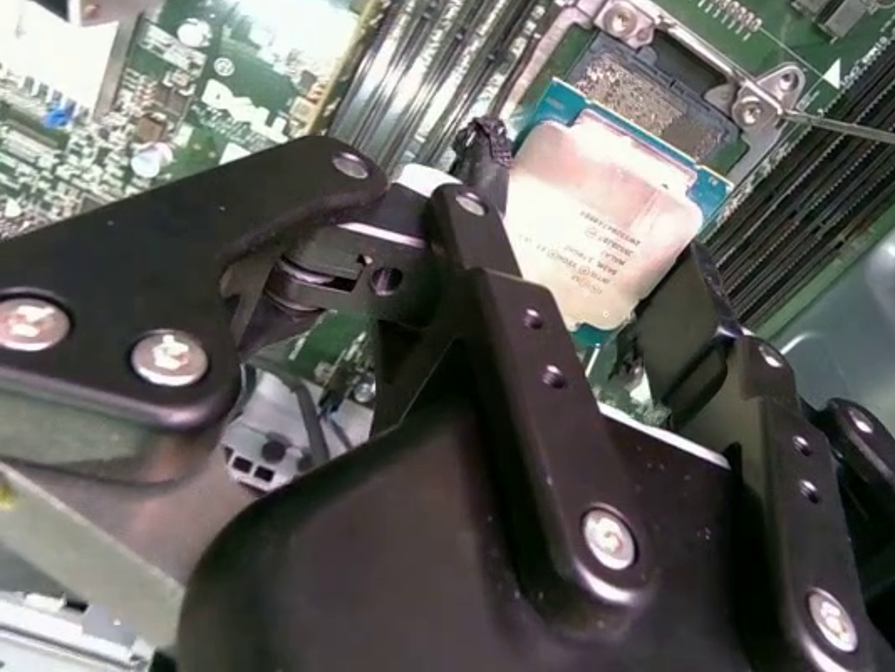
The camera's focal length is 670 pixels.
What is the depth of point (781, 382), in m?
0.119
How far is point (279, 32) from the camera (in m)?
0.188
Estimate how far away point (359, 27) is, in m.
0.182
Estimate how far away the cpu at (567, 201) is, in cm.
15.5
